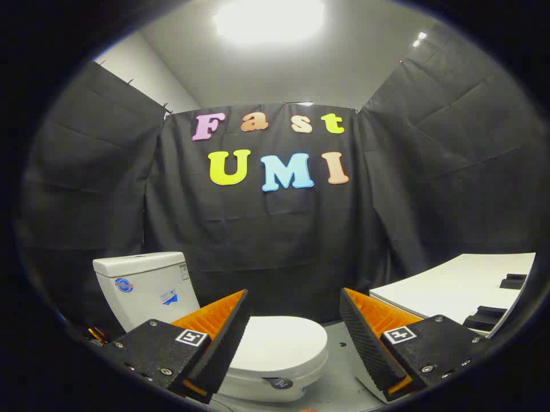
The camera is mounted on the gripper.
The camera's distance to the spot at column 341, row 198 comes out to 1.34 m.
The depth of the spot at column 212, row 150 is 1.42 m.
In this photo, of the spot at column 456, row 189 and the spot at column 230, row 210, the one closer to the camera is the spot at column 456, row 189.
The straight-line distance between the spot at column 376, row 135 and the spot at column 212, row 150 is 1.31 m.
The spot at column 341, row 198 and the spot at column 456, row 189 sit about 0.85 m from each other.
